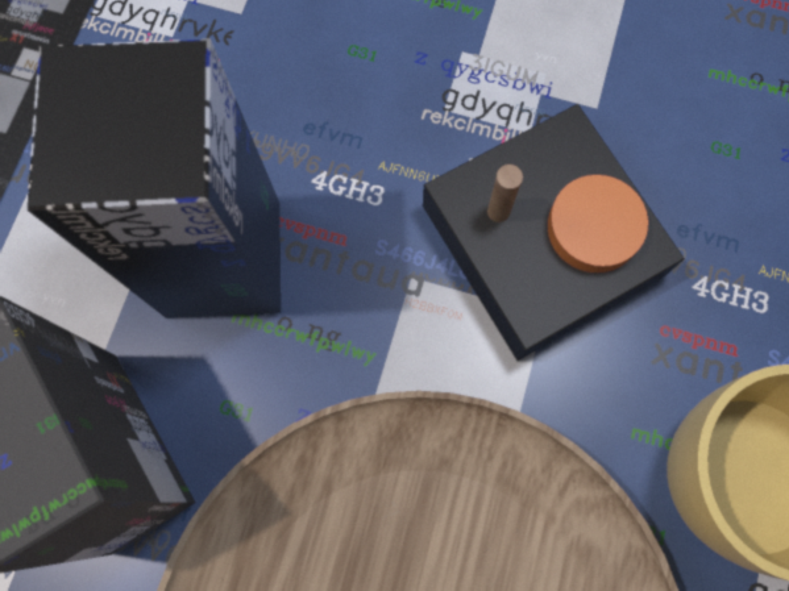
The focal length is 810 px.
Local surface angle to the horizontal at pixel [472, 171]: 0 deg
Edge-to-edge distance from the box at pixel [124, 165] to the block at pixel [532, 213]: 5.7 centimetres
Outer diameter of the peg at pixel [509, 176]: 0.9 centimetres
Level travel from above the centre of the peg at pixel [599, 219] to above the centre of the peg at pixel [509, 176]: 3.6 centimetres
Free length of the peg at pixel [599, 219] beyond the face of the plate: 0.9 centimetres
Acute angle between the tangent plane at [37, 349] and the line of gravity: 0 deg
